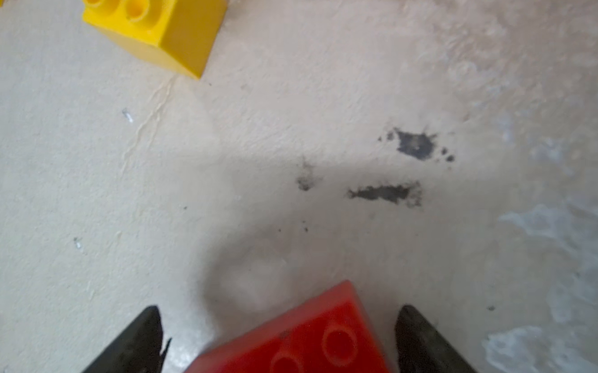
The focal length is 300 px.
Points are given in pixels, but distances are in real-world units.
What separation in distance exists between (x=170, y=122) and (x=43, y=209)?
0.219 ft

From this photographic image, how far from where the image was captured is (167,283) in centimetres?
11.5

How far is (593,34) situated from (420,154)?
0.063m

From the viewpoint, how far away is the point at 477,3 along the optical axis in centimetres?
10.3

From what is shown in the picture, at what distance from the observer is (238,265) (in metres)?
0.111

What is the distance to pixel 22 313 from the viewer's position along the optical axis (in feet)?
0.403

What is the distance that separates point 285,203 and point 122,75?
0.086 meters

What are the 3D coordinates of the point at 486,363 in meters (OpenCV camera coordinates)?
(0.057, 0.050, 0.101)

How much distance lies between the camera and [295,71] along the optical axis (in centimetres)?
11.0

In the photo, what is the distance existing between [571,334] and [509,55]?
8.2 centimetres

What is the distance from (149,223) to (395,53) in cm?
11.0

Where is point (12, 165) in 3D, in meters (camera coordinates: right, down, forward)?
(-0.128, -0.009, 0.125)

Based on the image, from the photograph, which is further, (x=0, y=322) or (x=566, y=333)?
(x=0, y=322)

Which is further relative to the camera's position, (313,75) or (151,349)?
(313,75)

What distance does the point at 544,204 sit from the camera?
10.0 cm

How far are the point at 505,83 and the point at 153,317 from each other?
0.131m

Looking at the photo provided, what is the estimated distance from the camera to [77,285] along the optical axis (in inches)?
4.72

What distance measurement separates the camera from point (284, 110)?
111 millimetres

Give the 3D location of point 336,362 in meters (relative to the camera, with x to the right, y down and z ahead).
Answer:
(0.009, 0.041, 0.081)

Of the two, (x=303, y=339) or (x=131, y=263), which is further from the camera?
(x=131, y=263)

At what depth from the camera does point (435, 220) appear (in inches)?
4.08
